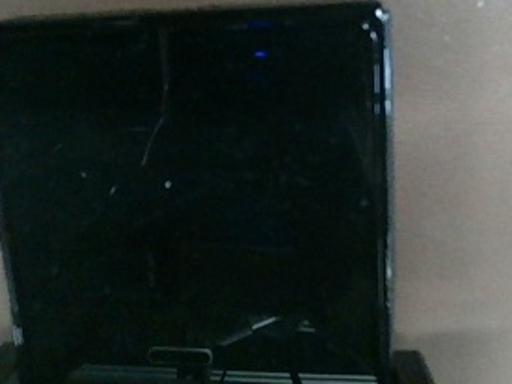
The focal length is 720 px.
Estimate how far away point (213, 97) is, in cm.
11.9
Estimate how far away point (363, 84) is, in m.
0.12
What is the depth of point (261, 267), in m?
0.13
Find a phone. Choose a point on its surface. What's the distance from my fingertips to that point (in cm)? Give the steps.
Where the fingertips would meet: at (217, 375), depth ≈ 16.4 cm
Phone: at (188, 161), depth ≈ 12.2 cm
Forward = object depth − fingertip depth = 12.2 − 16.4 = -4.2 cm
Right of the fingertips ≈ -0.2 cm
Down from the fingertips ≈ -5.2 cm
Straight-line distance = √(forward² + right² + down²) = √((-4.2)² + (-0.2)² + (-5.2)²) = 6.7 cm
